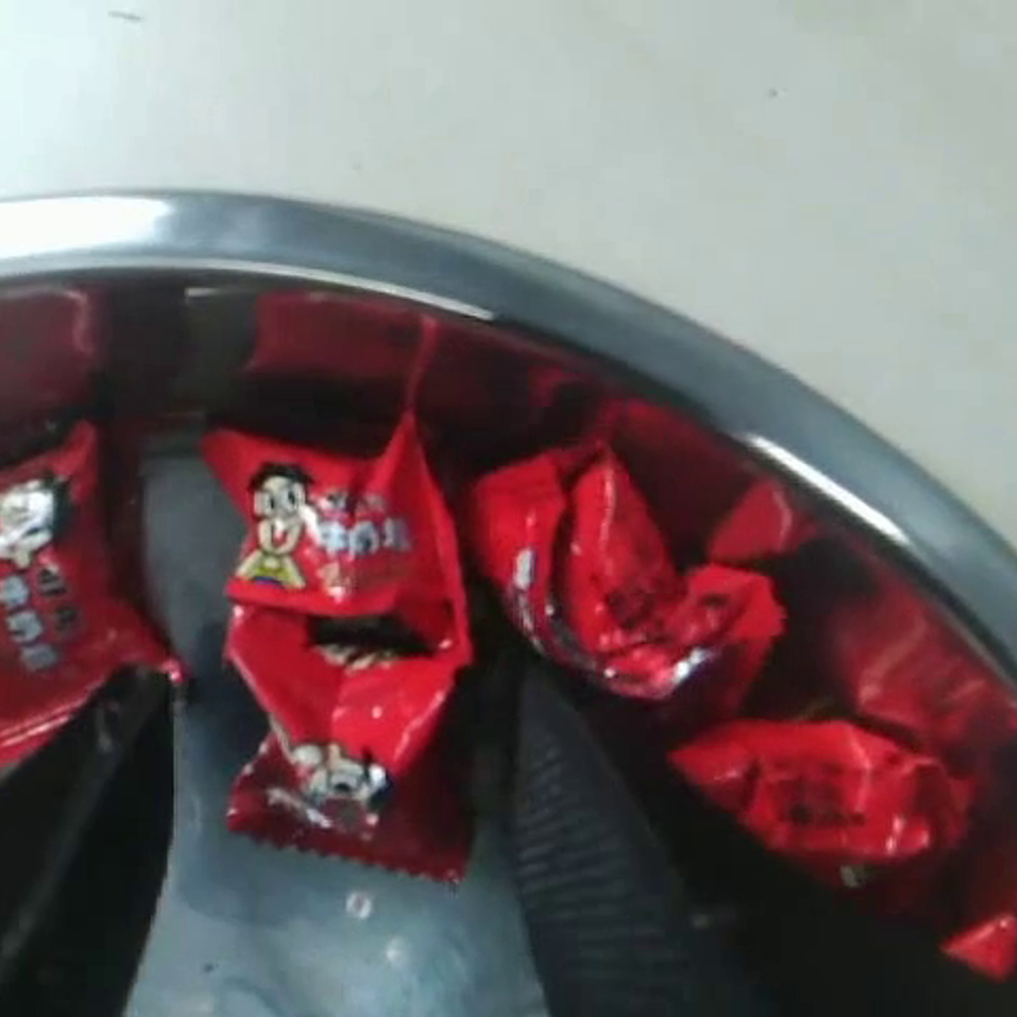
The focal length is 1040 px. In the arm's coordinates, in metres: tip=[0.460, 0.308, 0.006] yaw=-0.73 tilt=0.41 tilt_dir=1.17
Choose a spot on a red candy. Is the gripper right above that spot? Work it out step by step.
Red candy: at (354, 732)
Where the gripper would land: (351, 741)
Error right in the picture ≈ 0.001 m
Error up in the picture ≈ 0.002 m
Picture right, in the arm's axes = (cos(yaw), sin(yaw)) = (cos(-0.73), sin(-0.73)) = (0.745, -0.667)
Picture up, in the arm's axes = (-sin(yaw), cos(yaw)) = (0.667, 0.745)
Move = error right * picture right + error up * picture up = 0.001 * (0.745, -0.667) + 0.002 * (0.667, 0.745) = (0.002, 0.001) m
Target = tip + move = (0.460, 0.308) + (0.002, 0.001) = (0.462, 0.309) m
Distance to move = sqrt(0.002^2 + 0.001^2) = 0.002 m
Lined up (within 0.02 m)? 0.002 < 0.02, so yes
